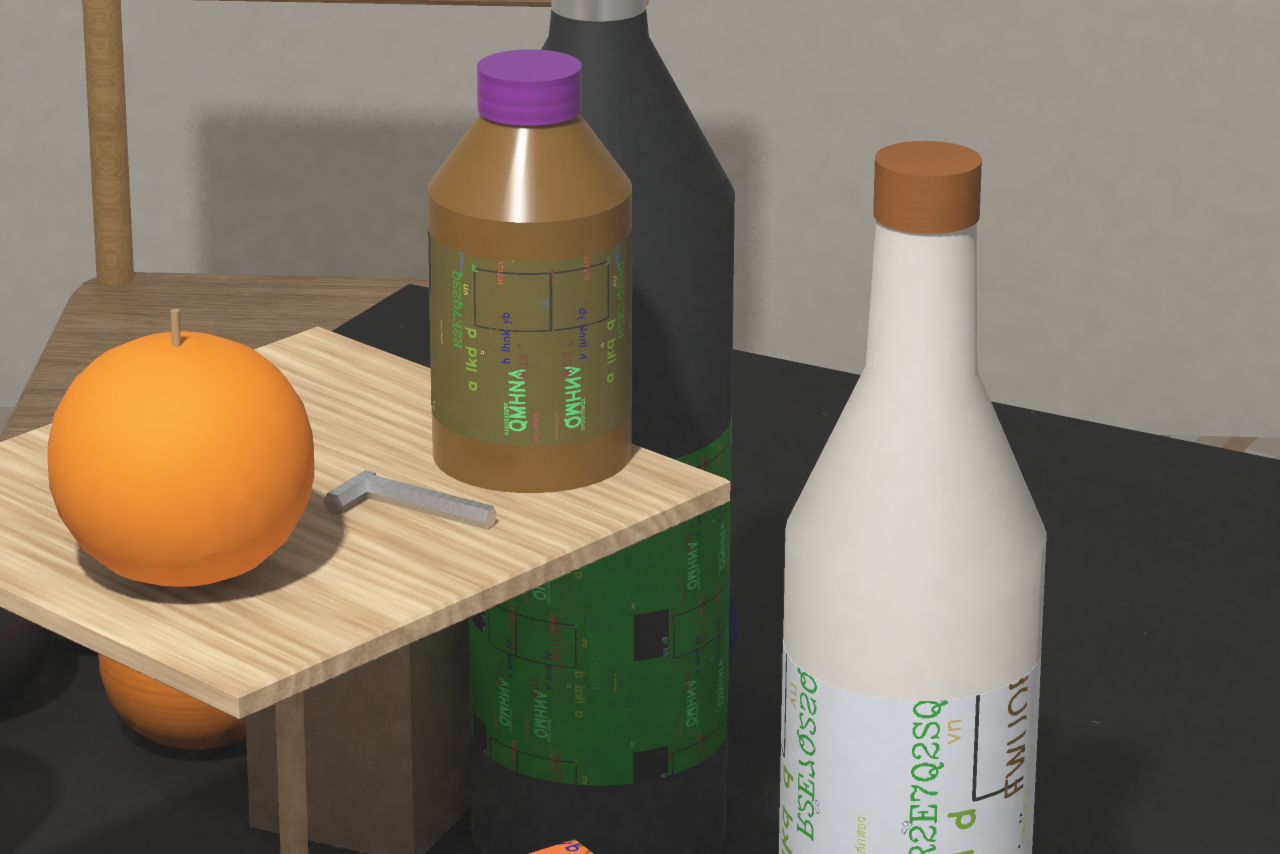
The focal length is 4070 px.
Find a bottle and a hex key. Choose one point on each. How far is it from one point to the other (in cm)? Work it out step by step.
Bottle: at (914, 564), depth: about 115.1 cm
Hex key: at (409, 499), depth: about 117.1 cm
Offset in the image plane: about 14.5 cm
Depth offset = 117.1 - 115.1 = 2.0 cm
Straight-line distance = sqrt(offset in the image plane^2 + depth offset^2) = sqrt(14.5^2 + 2.0^2) = 14.6 cm
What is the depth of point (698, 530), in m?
1.330
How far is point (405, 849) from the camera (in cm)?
138.0
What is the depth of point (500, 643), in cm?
134.5
